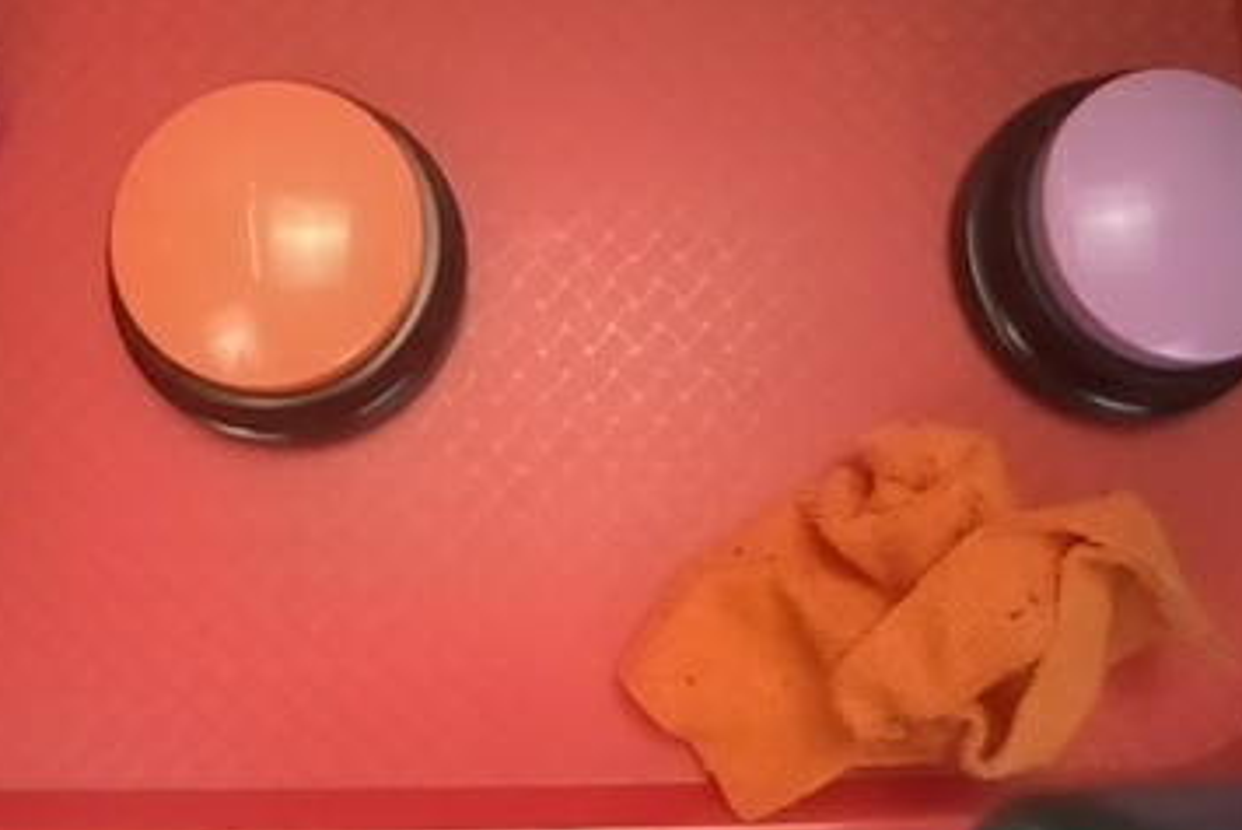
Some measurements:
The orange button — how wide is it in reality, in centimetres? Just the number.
8.0
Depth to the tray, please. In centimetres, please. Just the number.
27.6
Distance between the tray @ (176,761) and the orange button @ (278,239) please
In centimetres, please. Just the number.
12.5
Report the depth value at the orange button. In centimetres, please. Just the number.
25.7
